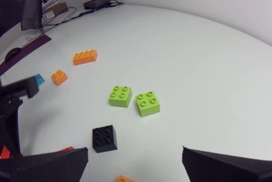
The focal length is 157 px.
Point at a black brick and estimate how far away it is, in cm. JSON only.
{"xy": [105, 139], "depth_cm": 20.7}
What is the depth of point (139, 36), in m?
0.451
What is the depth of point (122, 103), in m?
0.259
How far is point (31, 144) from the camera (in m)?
0.242
